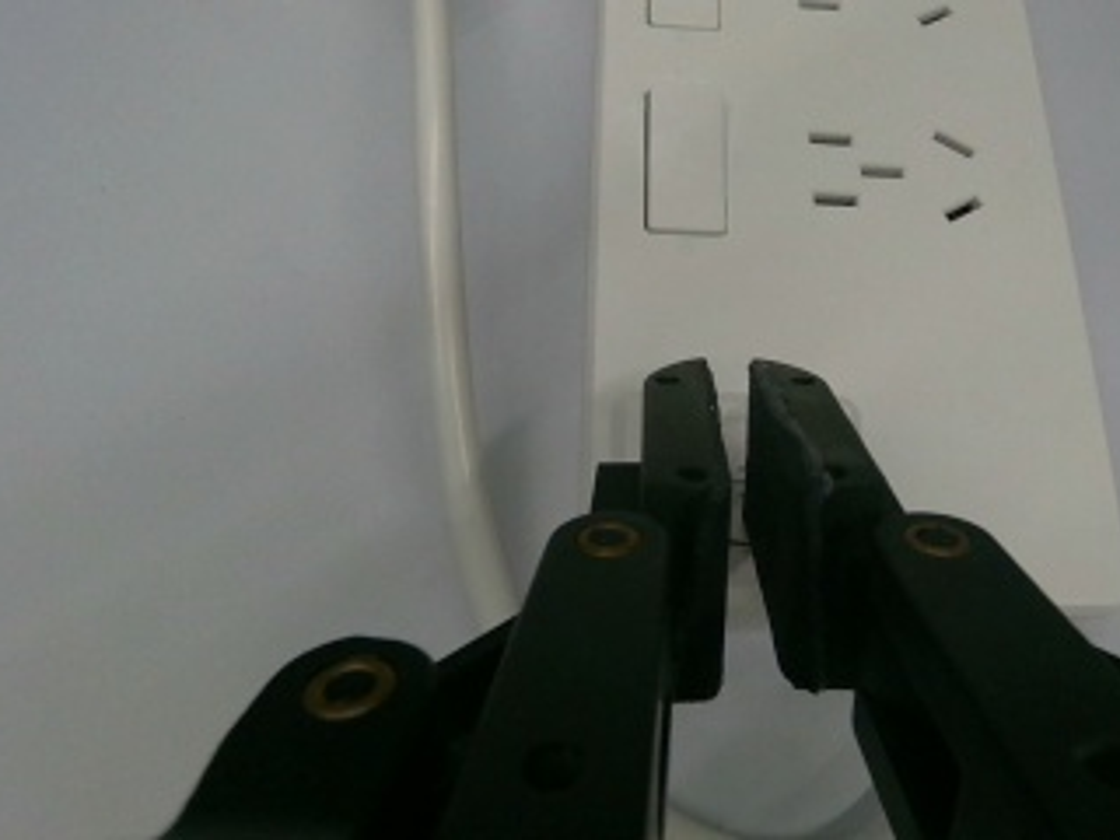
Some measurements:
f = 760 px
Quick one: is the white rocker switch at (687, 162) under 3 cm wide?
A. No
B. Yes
B
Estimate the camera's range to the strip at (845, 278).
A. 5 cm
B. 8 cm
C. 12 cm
C
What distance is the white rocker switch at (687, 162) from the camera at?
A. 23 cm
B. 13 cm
B
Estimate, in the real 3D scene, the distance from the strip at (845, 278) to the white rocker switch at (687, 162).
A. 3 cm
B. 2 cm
A
